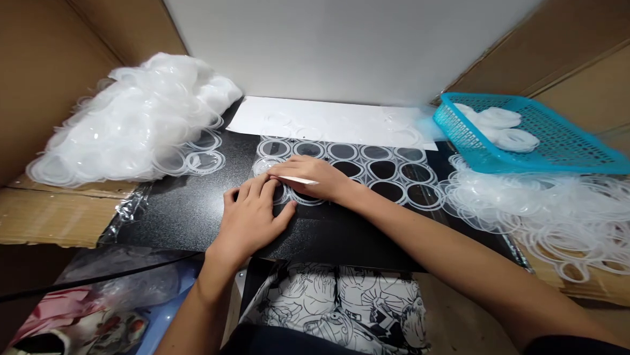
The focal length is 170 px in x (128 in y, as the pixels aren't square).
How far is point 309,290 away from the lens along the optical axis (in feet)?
1.09

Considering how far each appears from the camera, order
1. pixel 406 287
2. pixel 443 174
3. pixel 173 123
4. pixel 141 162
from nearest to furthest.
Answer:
pixel 141 162
pixel 173 123
pixel 406 287
pixel 443 174

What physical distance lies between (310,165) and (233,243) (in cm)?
17.2

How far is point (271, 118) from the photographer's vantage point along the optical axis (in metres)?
0.40

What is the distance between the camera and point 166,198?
0.25 metres

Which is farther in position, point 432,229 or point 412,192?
point 412,192

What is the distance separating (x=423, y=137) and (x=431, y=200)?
0.670ft

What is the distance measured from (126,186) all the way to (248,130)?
0.887 feet

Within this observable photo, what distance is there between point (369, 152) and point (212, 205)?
13.46 inches

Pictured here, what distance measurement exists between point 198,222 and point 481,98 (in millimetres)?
699

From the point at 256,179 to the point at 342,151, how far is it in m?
0.21

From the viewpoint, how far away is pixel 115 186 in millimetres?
230

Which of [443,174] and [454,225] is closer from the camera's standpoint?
[454,225]

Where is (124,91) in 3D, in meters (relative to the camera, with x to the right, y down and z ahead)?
(-0.316, -0.192, 0.224)

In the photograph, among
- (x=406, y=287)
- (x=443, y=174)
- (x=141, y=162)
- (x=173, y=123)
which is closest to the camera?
(x=141, y=162)

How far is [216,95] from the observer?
345mm

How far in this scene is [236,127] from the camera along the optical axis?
1.173ft

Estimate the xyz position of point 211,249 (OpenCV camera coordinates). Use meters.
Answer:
(-0.130, 0.121, 0.190)

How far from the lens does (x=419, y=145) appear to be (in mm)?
422

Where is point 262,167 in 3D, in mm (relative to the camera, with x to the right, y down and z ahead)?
(-104, -25, 310)

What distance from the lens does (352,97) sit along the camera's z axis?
45.9cm

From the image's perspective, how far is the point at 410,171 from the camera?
37.9 centimetres

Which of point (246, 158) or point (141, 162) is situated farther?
point (246, 158)
